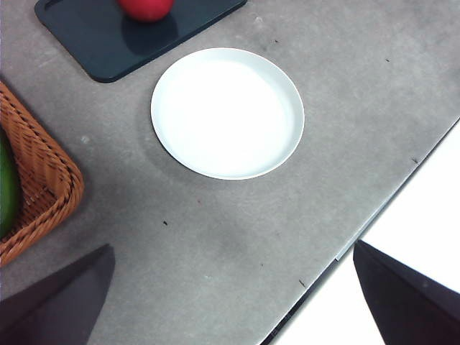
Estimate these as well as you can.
Q1. If the image were mirrored left to right before planning, on which side, left or right, would the wicker basket @ x=52, y=180 appear?
Options: right | left
A1. right

Q2. Suppose the lens faces north horizontally: is the wicker basket @ x=52, y=180 more to the west or east of the image centre?
Options: west | east
A2. west

